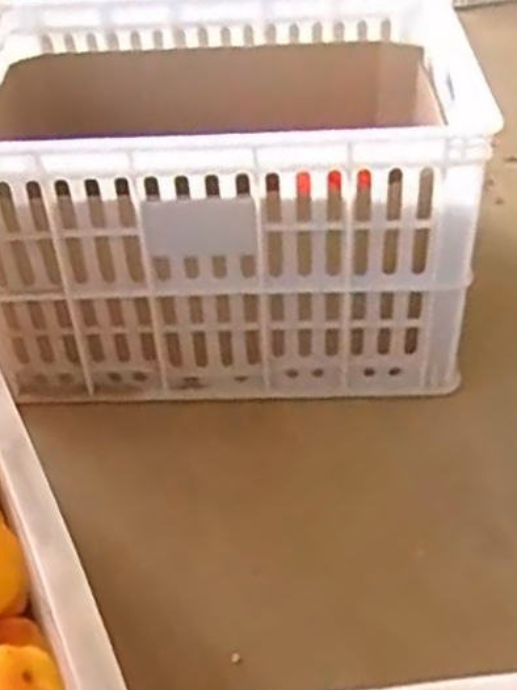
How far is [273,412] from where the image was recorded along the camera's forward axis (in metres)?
0.863

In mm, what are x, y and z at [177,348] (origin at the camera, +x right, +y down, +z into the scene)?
(-80, 3, 850)

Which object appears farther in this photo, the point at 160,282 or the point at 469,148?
the point at 160,282

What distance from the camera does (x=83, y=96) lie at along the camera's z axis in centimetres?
98.7

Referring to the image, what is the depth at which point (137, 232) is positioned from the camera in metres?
0.758

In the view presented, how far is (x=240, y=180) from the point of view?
713 millimetres

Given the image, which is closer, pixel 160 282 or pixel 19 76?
pixel 160 282

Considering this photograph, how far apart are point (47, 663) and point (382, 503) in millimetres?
363

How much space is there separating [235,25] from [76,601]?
0.732m

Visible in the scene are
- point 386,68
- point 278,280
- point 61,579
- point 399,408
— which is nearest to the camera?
point 61,579

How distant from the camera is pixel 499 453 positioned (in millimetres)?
838

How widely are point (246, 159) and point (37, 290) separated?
243mm

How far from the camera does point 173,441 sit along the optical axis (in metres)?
0.849

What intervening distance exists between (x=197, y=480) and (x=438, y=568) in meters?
0.231

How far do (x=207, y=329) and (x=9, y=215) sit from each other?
8.43 inches

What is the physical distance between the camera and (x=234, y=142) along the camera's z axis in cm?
67.5

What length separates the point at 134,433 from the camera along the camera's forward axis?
33.73 inches

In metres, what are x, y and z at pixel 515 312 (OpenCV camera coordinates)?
(0.314, -0.041, 1.070)

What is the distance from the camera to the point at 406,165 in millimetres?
698

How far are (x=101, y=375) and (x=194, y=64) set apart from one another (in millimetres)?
372

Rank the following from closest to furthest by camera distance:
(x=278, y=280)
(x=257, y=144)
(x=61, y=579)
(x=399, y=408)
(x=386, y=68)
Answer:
(x=61, y=579), (x=257, y=144), (x=278, y=280), (x=399, y=408), (x=386, y=68)

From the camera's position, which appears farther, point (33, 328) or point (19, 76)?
point (19, 76)

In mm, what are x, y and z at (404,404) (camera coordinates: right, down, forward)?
(145, 58, 870)
